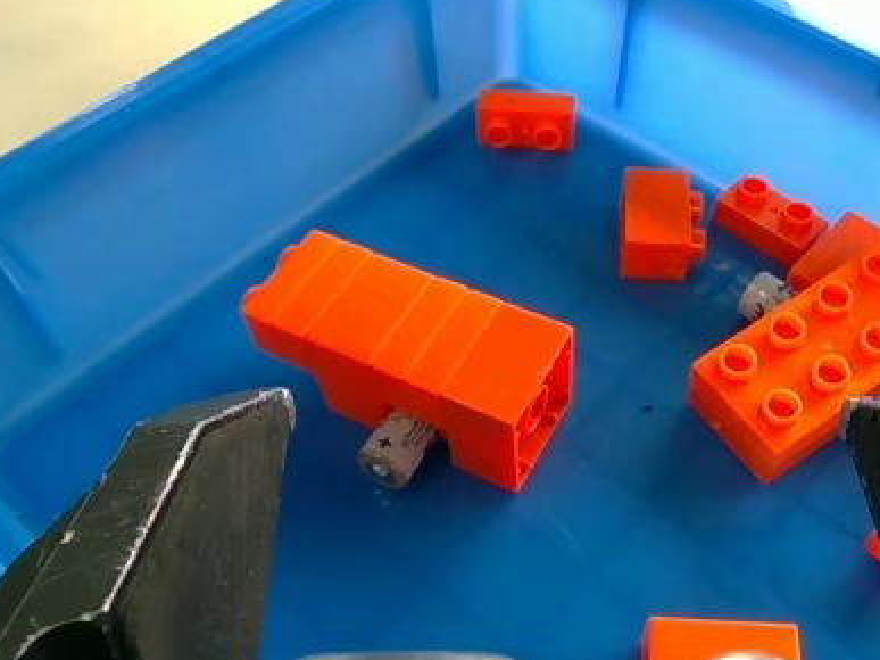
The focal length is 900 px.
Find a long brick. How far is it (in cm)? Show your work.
Location: (417, 344)
Edge pixels: (264, 282), (559, 418)
Apparent span = √((559 - 264)² + (418 - 282)²) = 325 px
True span ≈ 7.8 cm
Depth = focal length · true span / apparent span = 900 · 7.8 / 325 = 21.6 cm
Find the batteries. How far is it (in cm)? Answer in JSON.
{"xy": [394, 454], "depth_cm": 20.6}
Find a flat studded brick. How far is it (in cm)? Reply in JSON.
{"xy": [837, 365], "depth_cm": 21.1}
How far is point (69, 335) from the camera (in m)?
0.219
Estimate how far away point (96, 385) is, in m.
0.227
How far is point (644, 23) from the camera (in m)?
0.260
